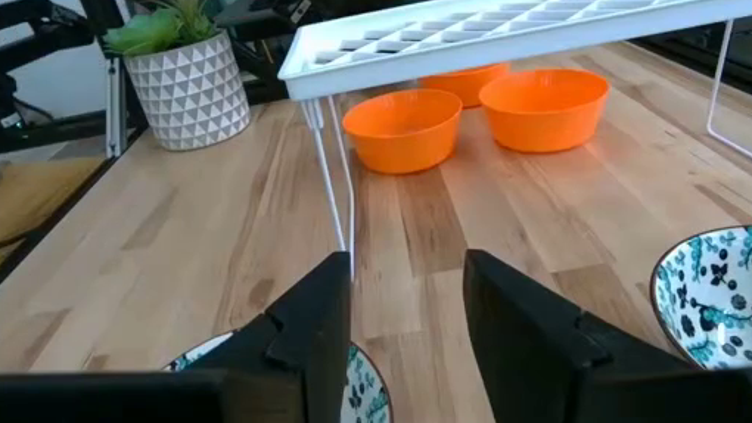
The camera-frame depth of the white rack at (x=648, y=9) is 24 cm.
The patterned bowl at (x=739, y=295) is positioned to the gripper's right.
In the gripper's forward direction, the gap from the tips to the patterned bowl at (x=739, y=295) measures 10 cm.
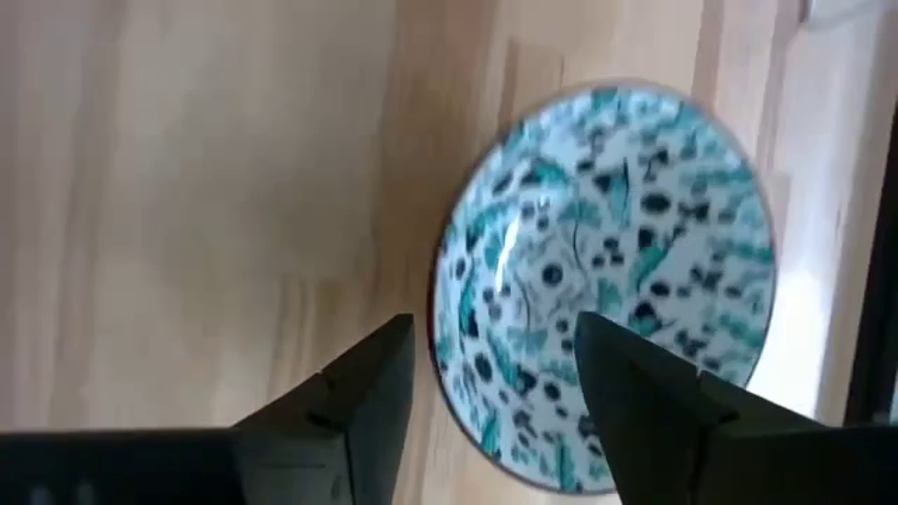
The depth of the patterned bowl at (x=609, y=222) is 17 cm.
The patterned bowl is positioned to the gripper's right.
